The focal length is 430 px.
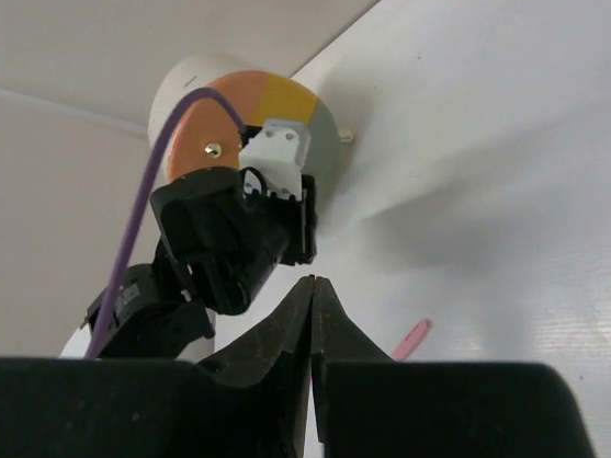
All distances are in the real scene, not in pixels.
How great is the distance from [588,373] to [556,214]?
144 millimetres

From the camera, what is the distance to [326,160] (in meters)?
0.629

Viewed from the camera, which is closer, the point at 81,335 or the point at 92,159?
the point at 81,335

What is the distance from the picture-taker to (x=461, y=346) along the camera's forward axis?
17.56 inches

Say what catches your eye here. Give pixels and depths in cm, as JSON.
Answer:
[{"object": "short pink stick", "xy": [413, 338], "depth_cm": 49.8}]

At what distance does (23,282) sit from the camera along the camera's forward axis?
79.2 cm

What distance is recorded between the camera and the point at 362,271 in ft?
1.931

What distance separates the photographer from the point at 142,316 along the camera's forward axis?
318 mm

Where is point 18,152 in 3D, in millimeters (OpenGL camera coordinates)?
(-546, 145, -846)

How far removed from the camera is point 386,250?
1.833 feet

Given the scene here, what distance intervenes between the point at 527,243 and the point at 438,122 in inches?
7.73

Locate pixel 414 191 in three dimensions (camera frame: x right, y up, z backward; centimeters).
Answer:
(13.8, 4.8, -53.9)

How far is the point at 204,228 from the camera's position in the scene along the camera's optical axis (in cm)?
32.6

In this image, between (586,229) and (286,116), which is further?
(286,116)

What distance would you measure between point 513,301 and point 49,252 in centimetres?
80.2

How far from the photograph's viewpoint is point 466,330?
1.459ft

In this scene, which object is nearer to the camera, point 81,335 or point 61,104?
point 81,335

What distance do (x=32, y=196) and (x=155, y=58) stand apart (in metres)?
0.350
